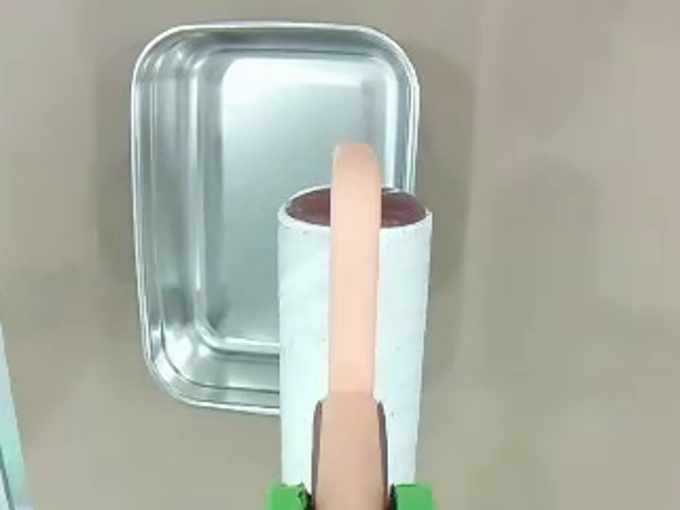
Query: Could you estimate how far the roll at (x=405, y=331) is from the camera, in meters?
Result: 0.209 m
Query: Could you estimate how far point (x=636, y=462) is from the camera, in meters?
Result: 0.412 m
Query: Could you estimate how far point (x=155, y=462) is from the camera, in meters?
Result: 0.451 m
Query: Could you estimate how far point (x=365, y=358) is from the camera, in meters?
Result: 0.173 m
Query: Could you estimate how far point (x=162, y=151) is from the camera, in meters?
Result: 0.369 m
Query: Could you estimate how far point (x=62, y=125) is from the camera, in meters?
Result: 0.400 m
